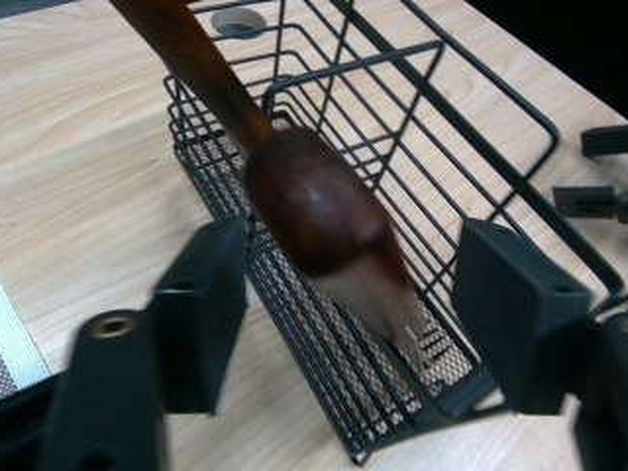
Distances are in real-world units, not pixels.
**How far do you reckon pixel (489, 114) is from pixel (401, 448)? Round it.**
11 in or so.

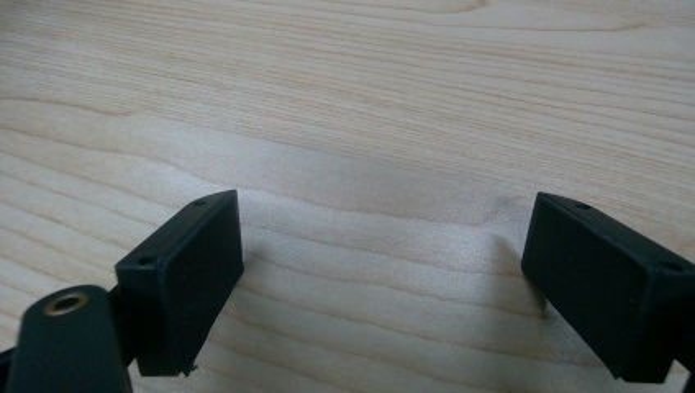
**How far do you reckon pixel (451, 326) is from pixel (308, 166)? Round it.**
3 in or so.

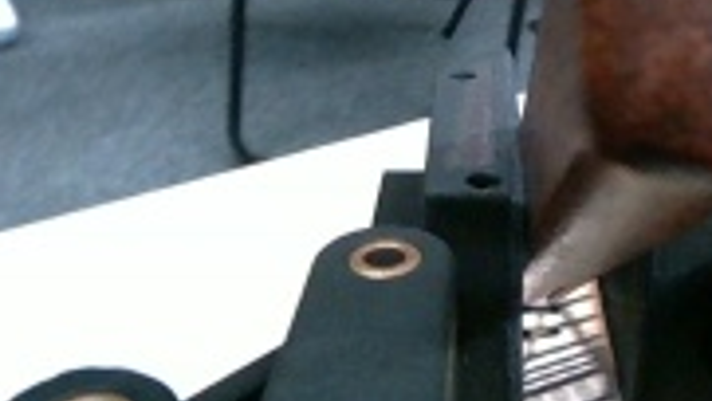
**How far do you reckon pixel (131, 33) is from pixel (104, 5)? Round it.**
4 in or so.

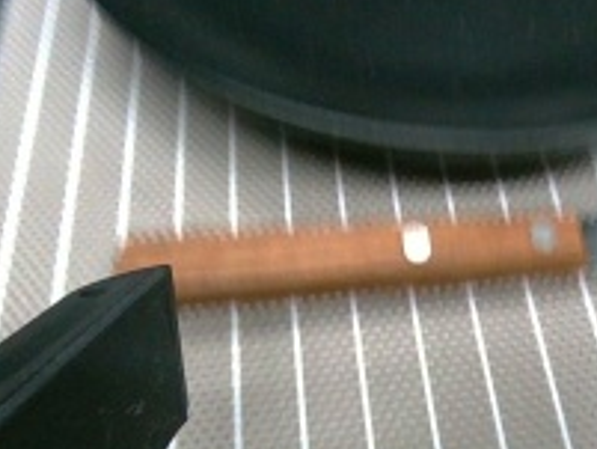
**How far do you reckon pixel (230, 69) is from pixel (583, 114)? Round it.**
3 in or so.

